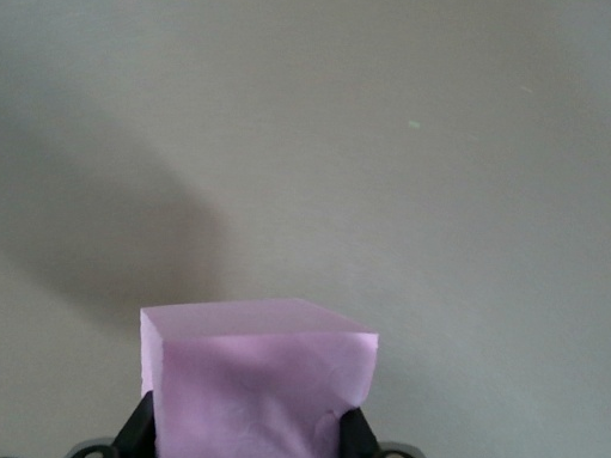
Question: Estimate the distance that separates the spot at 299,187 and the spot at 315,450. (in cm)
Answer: 14.7

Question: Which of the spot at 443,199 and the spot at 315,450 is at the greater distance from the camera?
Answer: spot at 443,199

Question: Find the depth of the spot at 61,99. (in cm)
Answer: 21.5

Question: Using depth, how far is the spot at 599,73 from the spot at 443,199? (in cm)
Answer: 11.7

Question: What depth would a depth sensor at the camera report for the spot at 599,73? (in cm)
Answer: 28.0

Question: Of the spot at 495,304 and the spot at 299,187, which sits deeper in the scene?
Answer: spot at 495,304

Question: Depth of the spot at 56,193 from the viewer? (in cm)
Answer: 22.0

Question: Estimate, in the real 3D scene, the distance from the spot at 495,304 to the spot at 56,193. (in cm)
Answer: 25.6

